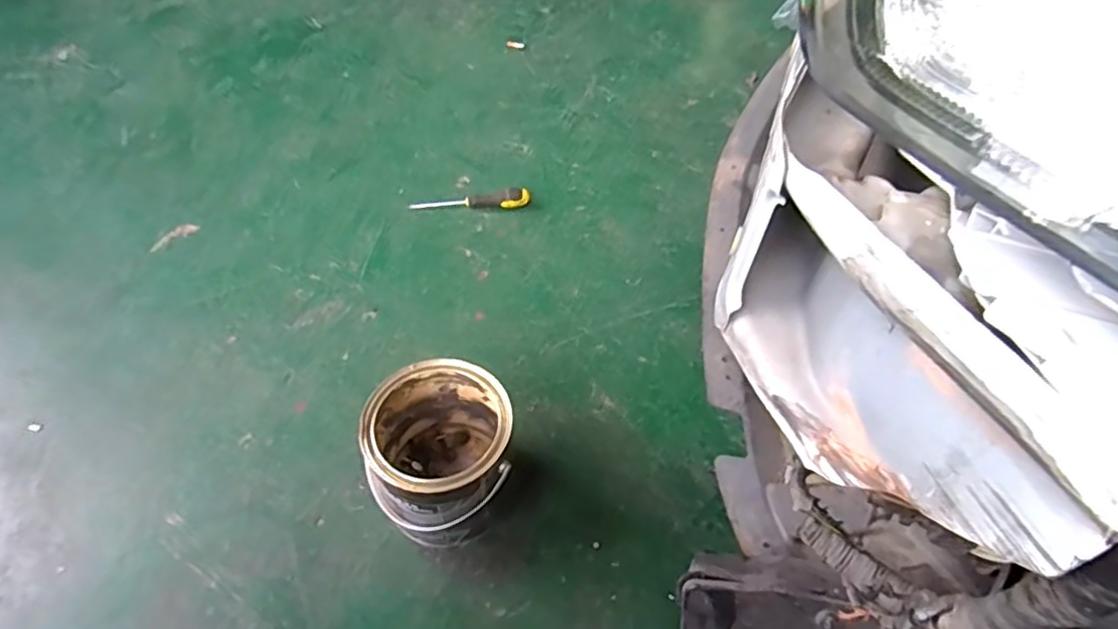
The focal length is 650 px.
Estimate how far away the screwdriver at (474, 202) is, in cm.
114.3
